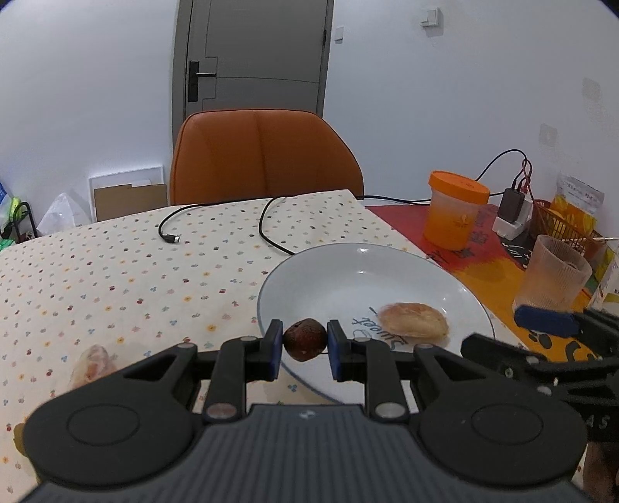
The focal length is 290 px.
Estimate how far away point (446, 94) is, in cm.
80.7
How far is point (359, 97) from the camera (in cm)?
126.5
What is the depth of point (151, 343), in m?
0.217
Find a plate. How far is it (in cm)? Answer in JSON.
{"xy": [344, 281], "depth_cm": 29.8}
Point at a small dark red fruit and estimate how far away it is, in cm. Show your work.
Position in the image: (306, 337)
Opposite edges: (287, 351), (323, 327)
Span in pixels = √((323 - 287)² + (351 - 327)²) = 43 px
Actual span ≈ 2.1 cm
Depth = focal length · actual span / span in pixels = 290 · 2.1 / 43 = 14.2 cm
